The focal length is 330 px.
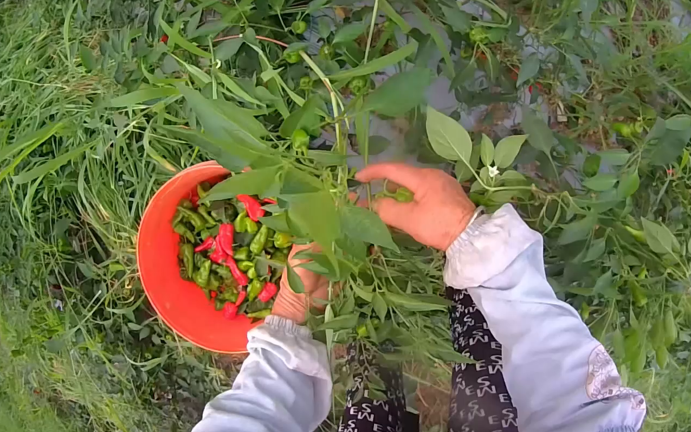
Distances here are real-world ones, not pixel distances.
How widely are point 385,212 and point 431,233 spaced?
0.159 feet

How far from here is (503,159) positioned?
1.074 feet

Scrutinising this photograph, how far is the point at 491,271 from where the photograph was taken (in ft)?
0.86

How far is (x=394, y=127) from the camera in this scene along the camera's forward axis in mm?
700

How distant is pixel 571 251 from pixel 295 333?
0.36m

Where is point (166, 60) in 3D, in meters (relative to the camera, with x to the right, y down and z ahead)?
(-0.281, -0.234, 0.414)

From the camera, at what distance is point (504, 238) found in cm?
25.7

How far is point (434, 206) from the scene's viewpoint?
295 mm

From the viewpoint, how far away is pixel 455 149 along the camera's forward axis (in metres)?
0.33

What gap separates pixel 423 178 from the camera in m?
0.30

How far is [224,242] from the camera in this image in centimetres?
54.7

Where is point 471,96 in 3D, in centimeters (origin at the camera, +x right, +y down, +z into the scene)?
(20.7, -20.8, 51.4)

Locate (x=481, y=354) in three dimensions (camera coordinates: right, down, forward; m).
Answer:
(0.178, 0.187, 0.392)

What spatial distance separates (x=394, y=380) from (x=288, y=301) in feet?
0.95

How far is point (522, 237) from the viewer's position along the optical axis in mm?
263
